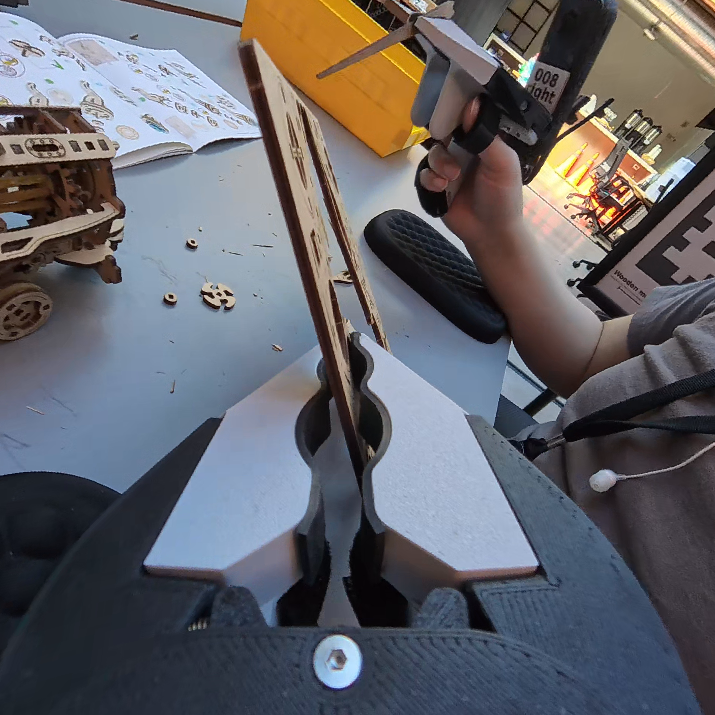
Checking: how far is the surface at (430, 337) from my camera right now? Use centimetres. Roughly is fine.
About 38 centimetres.
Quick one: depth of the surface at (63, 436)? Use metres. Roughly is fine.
About 0.17 metres.
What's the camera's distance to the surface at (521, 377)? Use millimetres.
About 2077 millimetres.
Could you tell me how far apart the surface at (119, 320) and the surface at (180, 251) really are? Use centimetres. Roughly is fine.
About 8 centimetres.
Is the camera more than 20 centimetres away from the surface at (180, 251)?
Yes.
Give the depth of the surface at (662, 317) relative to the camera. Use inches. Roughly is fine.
About 15 inches.
